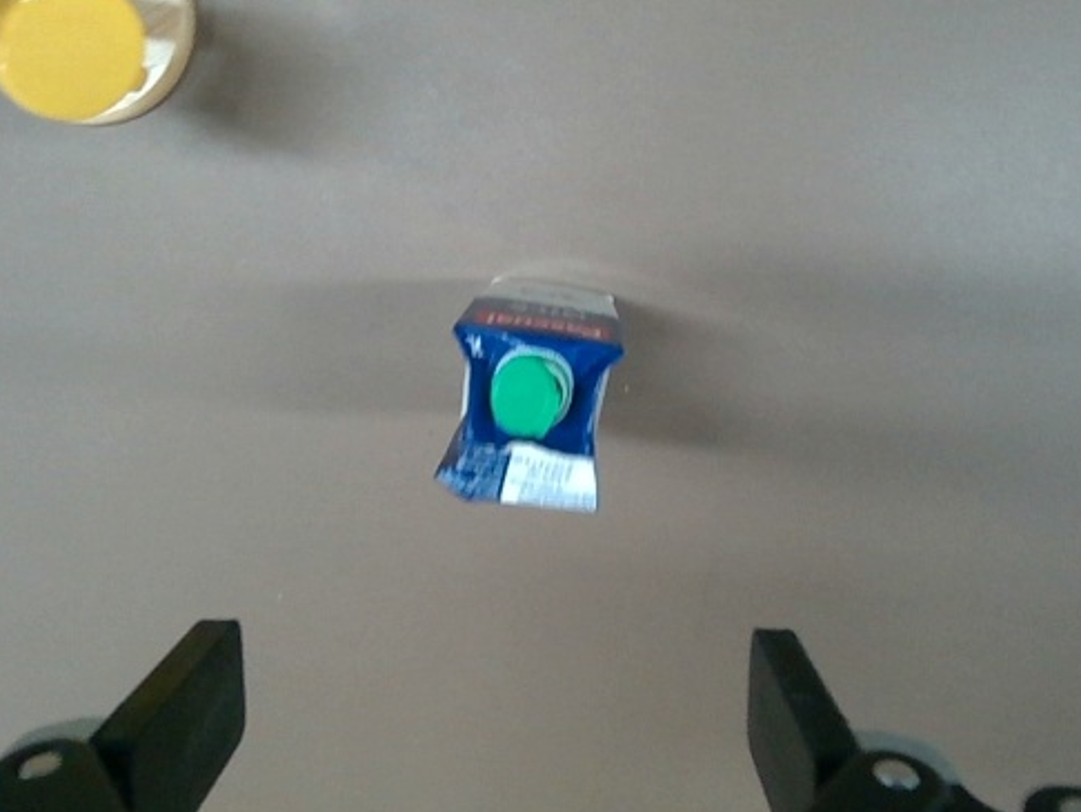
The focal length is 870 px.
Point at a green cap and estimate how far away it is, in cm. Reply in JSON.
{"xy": [532, 385], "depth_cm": 34.4}
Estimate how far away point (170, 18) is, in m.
0.509
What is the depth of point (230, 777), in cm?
61.2
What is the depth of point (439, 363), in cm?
55.2
